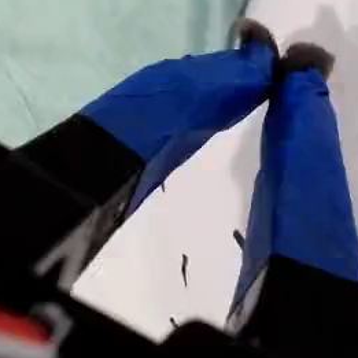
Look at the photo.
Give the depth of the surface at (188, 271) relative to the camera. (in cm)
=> About 27.5 cm.
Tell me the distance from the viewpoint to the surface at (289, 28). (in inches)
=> About 9.0 in.
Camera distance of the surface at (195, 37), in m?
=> About 0.266 m.
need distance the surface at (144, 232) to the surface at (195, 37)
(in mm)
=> About 85 mm.
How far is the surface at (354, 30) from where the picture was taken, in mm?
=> About 211 mm.
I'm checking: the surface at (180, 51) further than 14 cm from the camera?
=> Yes.
